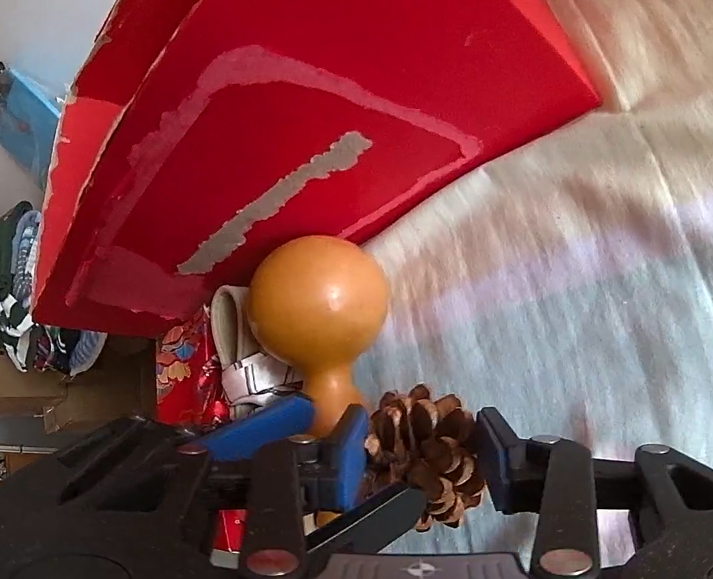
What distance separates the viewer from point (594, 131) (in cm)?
15.3

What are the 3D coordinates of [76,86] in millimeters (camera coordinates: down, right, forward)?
(-153, -220, 318)

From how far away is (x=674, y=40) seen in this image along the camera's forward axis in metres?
0.135

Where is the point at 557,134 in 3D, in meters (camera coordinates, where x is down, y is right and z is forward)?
(-0.056, 0.071, 0.163)

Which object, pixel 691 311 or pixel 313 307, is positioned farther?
pixel 313 307

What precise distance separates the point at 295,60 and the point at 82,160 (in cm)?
26.7

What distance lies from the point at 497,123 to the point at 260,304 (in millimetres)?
113

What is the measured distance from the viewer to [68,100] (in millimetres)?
321

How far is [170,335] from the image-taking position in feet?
0.968

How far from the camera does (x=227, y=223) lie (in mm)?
196

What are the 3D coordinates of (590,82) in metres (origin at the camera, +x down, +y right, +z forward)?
(-0.075, 0.082, 0.155)

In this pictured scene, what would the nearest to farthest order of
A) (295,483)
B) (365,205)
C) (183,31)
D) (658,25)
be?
1. (295,483)
2. (183,31)
3. (658,25)
4. (365,205)

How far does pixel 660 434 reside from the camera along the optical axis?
0.414ft

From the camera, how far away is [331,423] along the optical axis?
196mm

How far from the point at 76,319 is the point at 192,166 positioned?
0.529 ft

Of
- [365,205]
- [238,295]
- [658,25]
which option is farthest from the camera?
[238,295]

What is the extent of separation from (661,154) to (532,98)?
0.047 metres

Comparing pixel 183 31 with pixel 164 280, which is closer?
pixel 183 31

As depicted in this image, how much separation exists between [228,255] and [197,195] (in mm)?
51

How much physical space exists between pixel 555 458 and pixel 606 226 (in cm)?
9.7

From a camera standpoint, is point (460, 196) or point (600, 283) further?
point (460, 196)

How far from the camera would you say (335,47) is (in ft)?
0.404

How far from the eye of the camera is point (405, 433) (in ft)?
0.464
